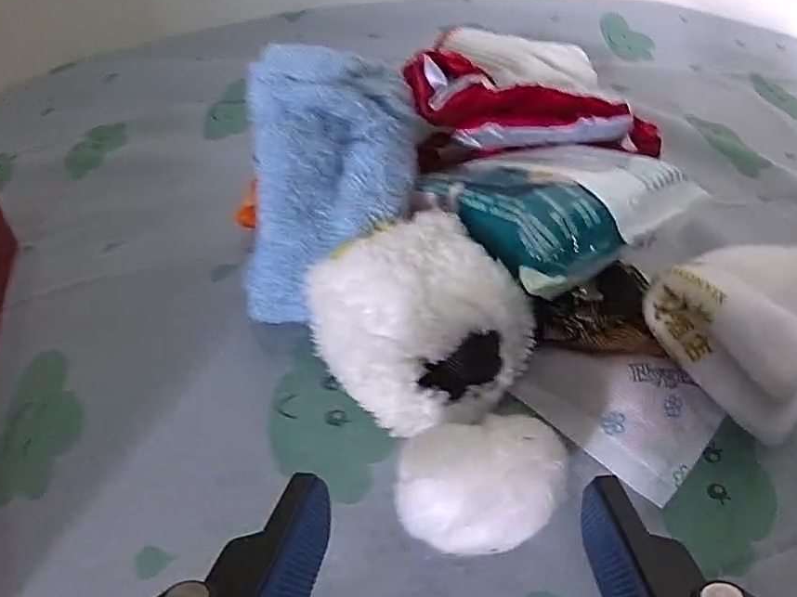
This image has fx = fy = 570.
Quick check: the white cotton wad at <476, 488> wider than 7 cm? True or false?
False
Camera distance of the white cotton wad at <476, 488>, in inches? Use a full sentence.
The white cotton wad at <476, 488> is at a depth of 5.4 in.
